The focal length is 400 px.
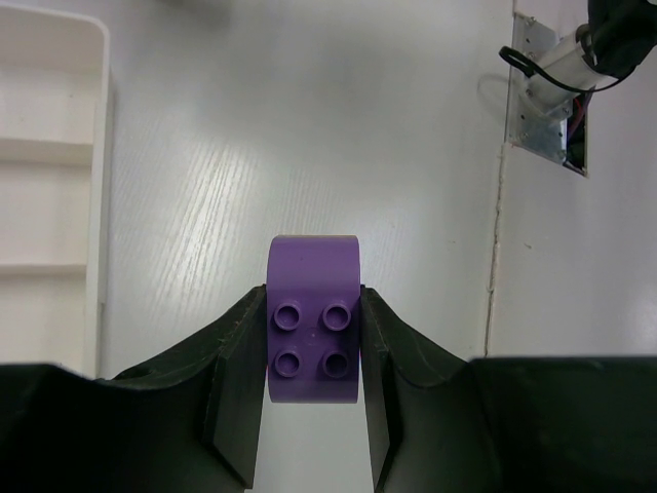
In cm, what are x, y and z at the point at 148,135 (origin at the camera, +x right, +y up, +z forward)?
(-15.6, 9.5, 33.9)

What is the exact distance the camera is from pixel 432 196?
0.42 meters

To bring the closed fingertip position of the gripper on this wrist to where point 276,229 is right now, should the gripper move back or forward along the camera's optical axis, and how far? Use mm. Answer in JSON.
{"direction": "forward", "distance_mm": 210}

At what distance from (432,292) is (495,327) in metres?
0.08

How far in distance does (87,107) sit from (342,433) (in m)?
0.34

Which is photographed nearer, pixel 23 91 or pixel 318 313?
pixel 318 313

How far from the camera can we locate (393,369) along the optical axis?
0.07m

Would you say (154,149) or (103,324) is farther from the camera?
(154,149)

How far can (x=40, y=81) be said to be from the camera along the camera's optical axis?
0.32 m

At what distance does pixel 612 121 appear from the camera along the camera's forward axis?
1.811ft

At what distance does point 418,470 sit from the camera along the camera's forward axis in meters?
0.06

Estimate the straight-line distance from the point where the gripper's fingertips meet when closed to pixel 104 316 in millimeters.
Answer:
225

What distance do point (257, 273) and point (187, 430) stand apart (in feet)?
0.94

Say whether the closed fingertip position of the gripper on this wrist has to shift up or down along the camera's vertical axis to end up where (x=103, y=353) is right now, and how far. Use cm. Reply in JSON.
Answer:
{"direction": "down", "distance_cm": 6.0}

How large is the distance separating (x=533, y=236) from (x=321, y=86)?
28.7cm

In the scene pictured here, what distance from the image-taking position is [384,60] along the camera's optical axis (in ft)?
1.45

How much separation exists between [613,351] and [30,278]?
576 millimetres

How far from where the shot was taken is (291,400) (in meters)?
0.14

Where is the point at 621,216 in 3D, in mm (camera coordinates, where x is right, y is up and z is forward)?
(374, 40, 515)

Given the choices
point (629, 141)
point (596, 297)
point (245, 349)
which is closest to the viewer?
point (245, 349)

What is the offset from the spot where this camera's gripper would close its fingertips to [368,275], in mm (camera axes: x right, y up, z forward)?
(40, -9, 230)

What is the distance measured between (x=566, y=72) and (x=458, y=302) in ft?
0.97

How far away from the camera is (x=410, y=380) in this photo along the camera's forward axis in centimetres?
6.3

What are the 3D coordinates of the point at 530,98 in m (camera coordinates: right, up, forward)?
(0.248, 0.187, 0.501)

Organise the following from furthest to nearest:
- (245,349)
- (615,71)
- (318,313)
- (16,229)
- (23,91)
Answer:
1. (615,71)
2. (23,91)
3. (16,229)
4. (318,313)
5. (245,349)

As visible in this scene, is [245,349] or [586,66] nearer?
[245,349]

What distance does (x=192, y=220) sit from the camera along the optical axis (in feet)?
1.10
